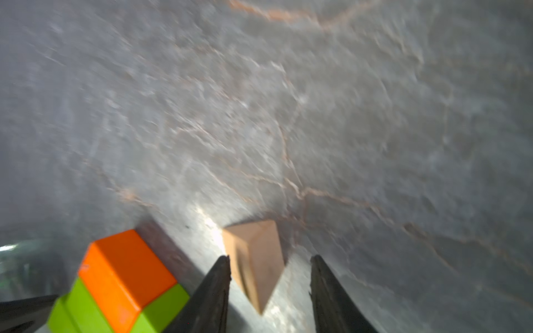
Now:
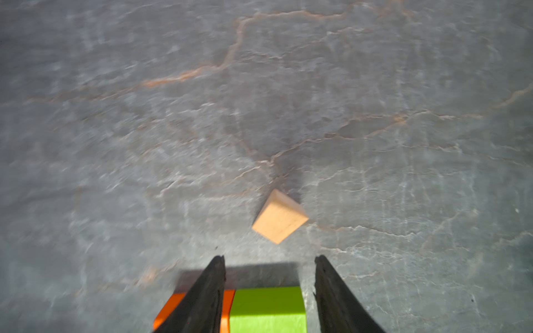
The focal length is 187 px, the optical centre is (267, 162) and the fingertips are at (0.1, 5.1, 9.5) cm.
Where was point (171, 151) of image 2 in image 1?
[209, 94]
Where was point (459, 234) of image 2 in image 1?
out of view
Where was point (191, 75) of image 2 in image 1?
[282, 17]
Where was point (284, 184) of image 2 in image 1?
[298, 233]
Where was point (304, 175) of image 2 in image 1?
[332, 247]
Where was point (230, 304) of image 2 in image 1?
[158, 295]
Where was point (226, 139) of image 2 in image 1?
[269, 124]
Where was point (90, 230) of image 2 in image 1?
[115, 118]
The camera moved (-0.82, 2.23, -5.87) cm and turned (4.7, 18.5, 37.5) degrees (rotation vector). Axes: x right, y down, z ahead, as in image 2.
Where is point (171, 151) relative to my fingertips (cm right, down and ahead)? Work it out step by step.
In image 1: (209, 94)
Lens distortion: small
Without the rotation = (209, 94) rotated by (-4.7, -18.5, -37.5) degrees = (106, 177)
Disparity in x = 106 − 171 = -65 px
Pixels from centre = 106 − 267 = -161 px
Depth = (focal length × move right − pixels from centre × move ahead) / disparity = (187 × (-0.82) − (-161) × (-5.87)) / (-65) = (-153.34 − 945.07) / (-65) = -1098.41 / (-65) = 16.9 cm
Right of the camera = (x − centre x) × depth / focal length = (171 − 267) × 16.9 / 187 = -8.7 cm
Down from the camera = (y − centre y) × depth / focal length = (151 − 162) × 16.9 / 187 = -1.0 cm
From the fingertips = (right, down, depth) − fingertips = (-8.7, -1.0, 16.9) − (0.1, 5.1, 9.5) = (-8.8, -6.1, 7.4) cm
Between the fingers? no
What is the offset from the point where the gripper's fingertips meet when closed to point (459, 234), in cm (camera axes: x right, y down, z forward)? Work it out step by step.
In image 1: out of view, so can't triangulate
Estimated depth ≈ 17.6 cm
Right of the camera ≈ 18.1 cm
Down from the camera ≈ 6.4 cm
From the fingertips = (right, down, depth) − fingertips = (18.1, 6.4, 17.6) − (0.1, 5.1, 9.5) = (18.0, 1.3, 8.1) cm
Between the fingers? no
